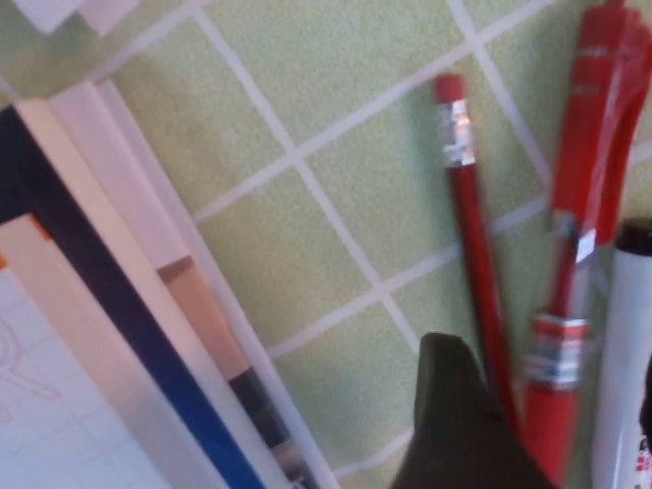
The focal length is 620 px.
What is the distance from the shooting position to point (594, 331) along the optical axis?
0.151 metres

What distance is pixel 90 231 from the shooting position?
13.4 centimetres

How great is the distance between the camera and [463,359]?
103mm

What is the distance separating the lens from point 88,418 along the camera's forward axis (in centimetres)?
12.9

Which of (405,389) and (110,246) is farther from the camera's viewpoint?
(110,246)

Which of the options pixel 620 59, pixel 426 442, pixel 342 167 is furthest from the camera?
pixel 342 167

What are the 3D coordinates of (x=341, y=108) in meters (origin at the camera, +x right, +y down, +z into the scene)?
(0.005, -0.033, 0.142)

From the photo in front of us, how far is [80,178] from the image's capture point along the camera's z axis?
0.449ft

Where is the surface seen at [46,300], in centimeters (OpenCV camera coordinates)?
(-5.5, 0.9, 12.5)

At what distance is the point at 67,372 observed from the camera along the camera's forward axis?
126 millimetres

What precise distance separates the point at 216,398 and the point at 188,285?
0.028 meters

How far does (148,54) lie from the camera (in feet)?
0.463

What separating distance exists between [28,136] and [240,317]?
0.064 metres

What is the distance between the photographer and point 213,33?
0.456 feet

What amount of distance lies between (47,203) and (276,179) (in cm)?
5.0

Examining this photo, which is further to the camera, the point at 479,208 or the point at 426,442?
the point at 479,208

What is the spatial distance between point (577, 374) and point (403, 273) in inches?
1.89

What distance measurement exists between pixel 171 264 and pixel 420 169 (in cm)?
6.4

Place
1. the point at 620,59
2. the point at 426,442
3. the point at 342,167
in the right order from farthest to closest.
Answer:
the point at 342,167
the point at 620,59
the point at 426,442

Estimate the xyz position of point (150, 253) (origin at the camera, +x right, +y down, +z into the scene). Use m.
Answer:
(-0.041, 0.000, 0.148)

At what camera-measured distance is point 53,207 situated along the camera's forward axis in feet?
0.435

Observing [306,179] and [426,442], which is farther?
[306,179]

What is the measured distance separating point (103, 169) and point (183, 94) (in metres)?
0.025
